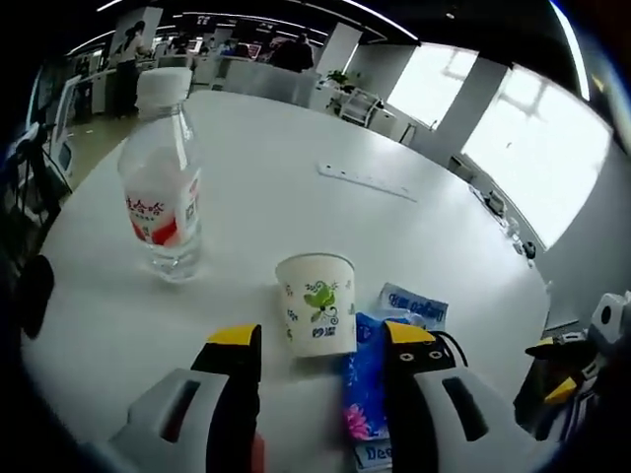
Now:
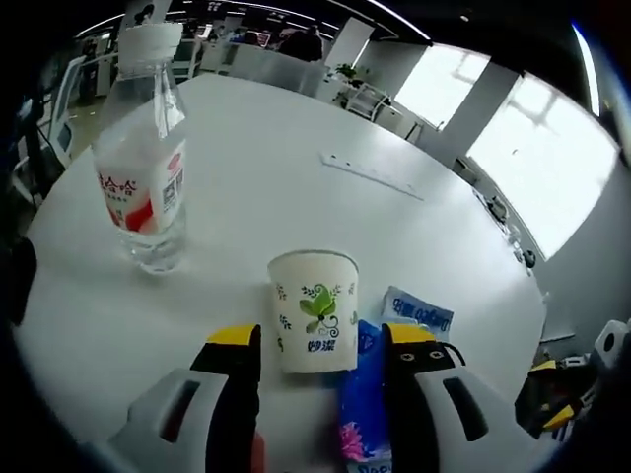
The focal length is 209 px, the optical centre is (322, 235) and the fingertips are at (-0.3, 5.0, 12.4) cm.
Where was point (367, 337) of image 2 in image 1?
[365, 327]
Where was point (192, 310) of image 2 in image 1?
[209, 311]
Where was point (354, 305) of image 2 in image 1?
[351, 299]
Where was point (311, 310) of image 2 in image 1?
[313, 302]
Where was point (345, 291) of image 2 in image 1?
[343, 286]
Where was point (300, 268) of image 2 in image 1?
[303, 269]
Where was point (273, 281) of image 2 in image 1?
[281, 281]
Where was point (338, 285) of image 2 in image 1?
[336, 281]
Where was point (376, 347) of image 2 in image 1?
[374, 338]
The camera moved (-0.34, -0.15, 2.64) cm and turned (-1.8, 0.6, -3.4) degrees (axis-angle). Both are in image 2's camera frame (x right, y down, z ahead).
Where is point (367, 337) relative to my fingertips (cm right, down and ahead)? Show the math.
Match in image 1: (365, 327)
Lens distortion: small
Without the rotation = (365, 327) rotated by (1.8, -0.6, 3.4) degrees = (357, 321)
Shift in y = 321 - 337 = -16 px
Pixels from centre = 321 - 235 = 86 px
Depth = (focal length * move down - pixels from centre * move ahead) / shift = (209 * (-0.15) - 86 * 2.64) / (-16) = (-31.35 - 227.04) / (-16) = -258.39 / (-16) = 16.1 cm
Right of the camera ~ 3.9 cm
Down from the camera ~ 8.8 cm
From the fingertips = (right, down, depth) - fingertips = (3.9, 8.8, 16.1) - (-0.3, 5.0, 12.4) = (4.2, 3.8, 3.7) cm
Is that point where the fingertips would close? no
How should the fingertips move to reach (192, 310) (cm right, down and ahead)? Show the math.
Match in image 1: (209, 311)
Lens distortion: too large to triangulate
Depth by eye ~ 13.2 cm
Right of the camera ~ -10.1 cm
Down from the camera ~ 5.9 cm
From the fingertips = (right, down, depth) - fingertips = (-10.1, 5.9, 13.2) - (-0.3, 5.0, 12.4) = (-9.8, 0.9, 0.8) cm
Is that point where the fingertips would close? no
